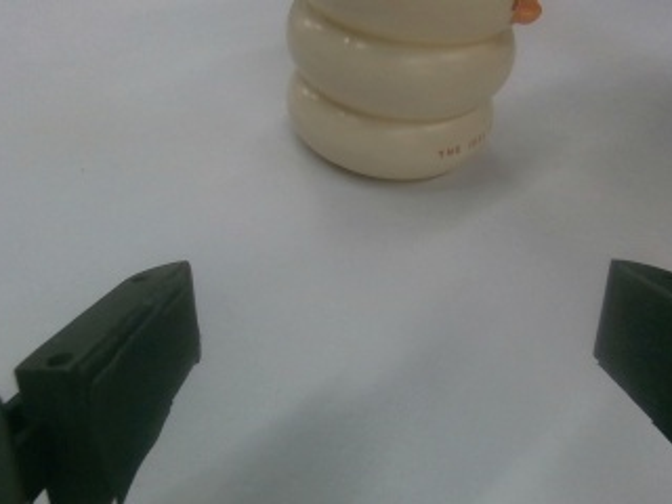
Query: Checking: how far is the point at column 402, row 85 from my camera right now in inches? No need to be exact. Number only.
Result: 7
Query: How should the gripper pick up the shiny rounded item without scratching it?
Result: Grip its sides gently.
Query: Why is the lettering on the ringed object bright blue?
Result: It isn't blue; it's reddish-brown.
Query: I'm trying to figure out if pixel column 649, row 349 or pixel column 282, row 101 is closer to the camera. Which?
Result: pixel column 649, row 349
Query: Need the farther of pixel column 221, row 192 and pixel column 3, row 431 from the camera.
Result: pixel column 221, row 192
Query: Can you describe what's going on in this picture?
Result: Two dark gripper fingers reach in from the left and right edges over a plain, pale surface. Beyond them stands a glossy cream object made of stacked rounded rings, cut off by the top of the photo. Soft shadows fall across the surface.
